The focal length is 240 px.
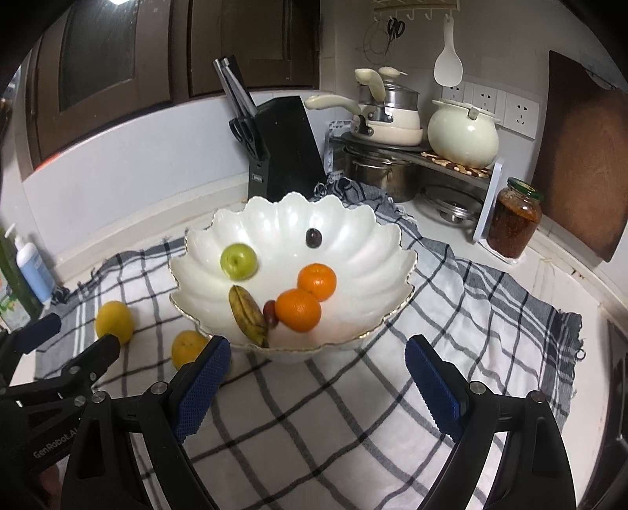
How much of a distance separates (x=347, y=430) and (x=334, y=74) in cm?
73.7

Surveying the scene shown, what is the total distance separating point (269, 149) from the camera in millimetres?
396

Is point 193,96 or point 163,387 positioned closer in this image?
point 163,387

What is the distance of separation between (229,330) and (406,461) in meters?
0.212

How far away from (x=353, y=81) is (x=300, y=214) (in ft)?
1.528

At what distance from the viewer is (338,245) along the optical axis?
0.365 meters

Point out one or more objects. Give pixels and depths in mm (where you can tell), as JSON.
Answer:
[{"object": "white scalloped bowl", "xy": [353, 251], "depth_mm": 350}, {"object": "wooden board", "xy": [585, 157]}]

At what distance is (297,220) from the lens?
1.249 feet

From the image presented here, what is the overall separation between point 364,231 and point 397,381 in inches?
8.40

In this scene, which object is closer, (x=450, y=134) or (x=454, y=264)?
(x=454, y=264)

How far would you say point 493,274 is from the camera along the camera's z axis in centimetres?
31.2

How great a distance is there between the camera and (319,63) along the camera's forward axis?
0.500 metres

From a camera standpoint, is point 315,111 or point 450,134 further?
point 315,111

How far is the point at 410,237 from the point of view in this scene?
1.276ft

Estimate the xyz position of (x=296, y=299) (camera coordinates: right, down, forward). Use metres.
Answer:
(-0.021, 0.030, 0.238)

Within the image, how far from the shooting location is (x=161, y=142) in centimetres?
35.3

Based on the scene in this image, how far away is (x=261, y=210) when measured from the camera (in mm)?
368

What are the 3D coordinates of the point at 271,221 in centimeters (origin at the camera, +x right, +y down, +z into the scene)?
(-7.3, -7.6, 37.4)
